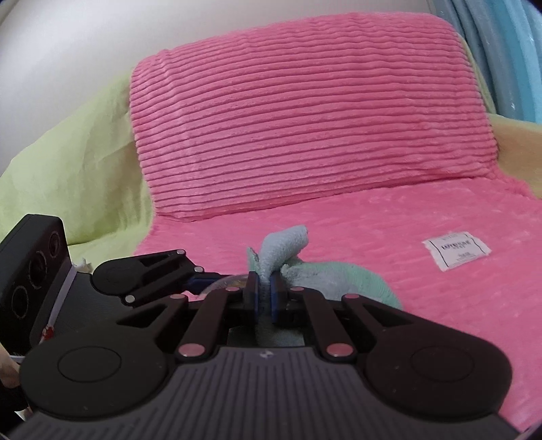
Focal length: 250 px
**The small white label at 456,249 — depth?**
Estimated at 11.0 in.

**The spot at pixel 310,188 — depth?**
Estimated at 20.9 in.

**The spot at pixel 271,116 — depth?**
Estimated at 19.0 in.

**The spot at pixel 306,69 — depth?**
Estimated at 17.6 in.

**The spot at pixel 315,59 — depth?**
Estimated at 17.3 in.

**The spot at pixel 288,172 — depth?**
Estimated at 20.6 in.

